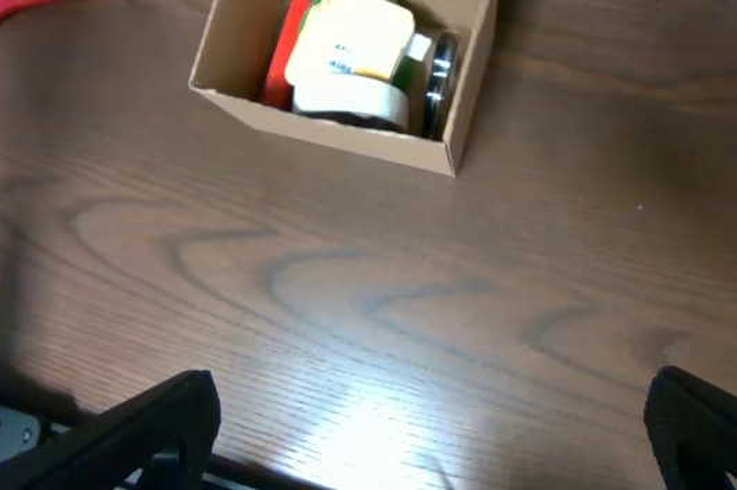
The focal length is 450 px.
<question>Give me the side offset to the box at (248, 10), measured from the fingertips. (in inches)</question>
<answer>Left by 5.6 in.</answer>
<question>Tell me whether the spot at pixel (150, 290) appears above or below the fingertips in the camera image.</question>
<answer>Above.</answer>
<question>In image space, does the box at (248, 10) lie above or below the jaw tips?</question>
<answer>Above.</answer>
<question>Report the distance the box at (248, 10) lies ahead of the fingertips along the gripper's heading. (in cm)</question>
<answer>31.8 cm.</answer>
